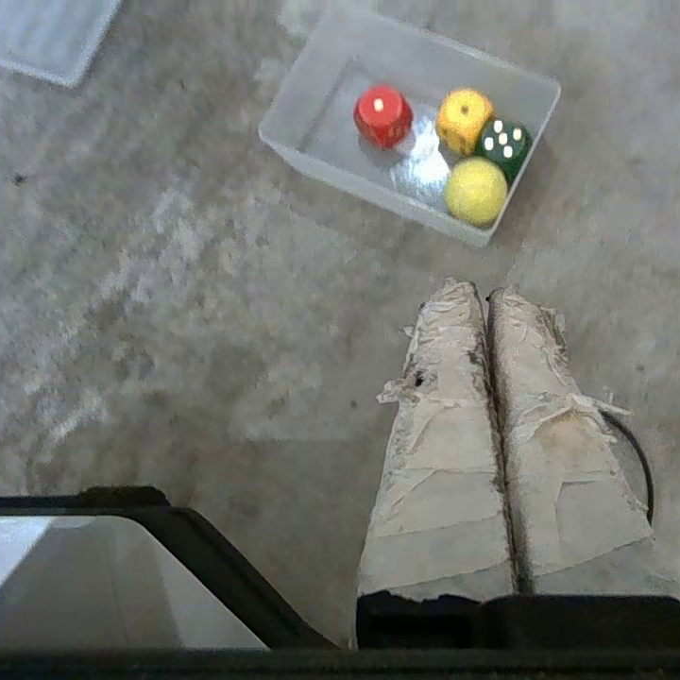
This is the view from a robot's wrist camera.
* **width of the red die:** 6.1 centimeters
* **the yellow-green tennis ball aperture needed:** 6.3 centimeters
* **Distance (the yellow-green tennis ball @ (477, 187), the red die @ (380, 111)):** 13.8 centimeters
